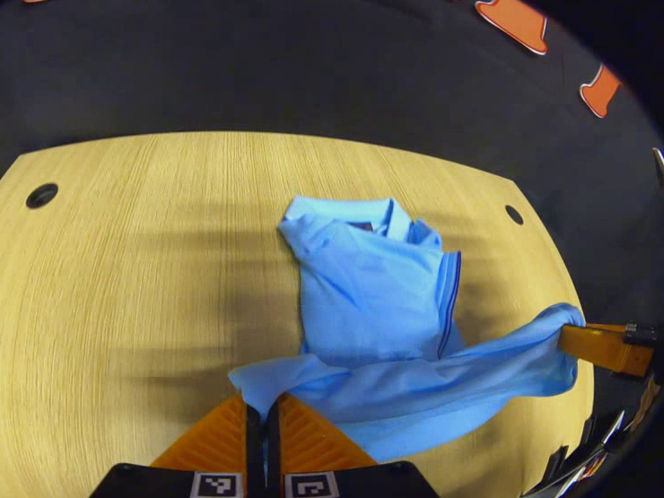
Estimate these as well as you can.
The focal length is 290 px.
What's the distance to the pale wooden table located at (92, 304) from the camera position? Report lengths in centimetres. Use a full sentence.
Answer:
The distance between the lens and the pale wooden table located at (92, 304) is 21.2 cm.
Find the depth of the blue shirt located at (375, 292). Report lengths in centimetres. Use a full sentence.
Answer:
The camera is separated from the blue shirt located at (375, 292) by 30.0 cm.
Tell me how far it is between the pale wooden table located at (92, 304) and the blue shirt located at (375, 292). Report lengths in centimetres. Use a full sentence.
Answer:
The pale wooden table located at (92, 304) and the blue shirt located at (375, 292) sit about 30.1 cm from each other.
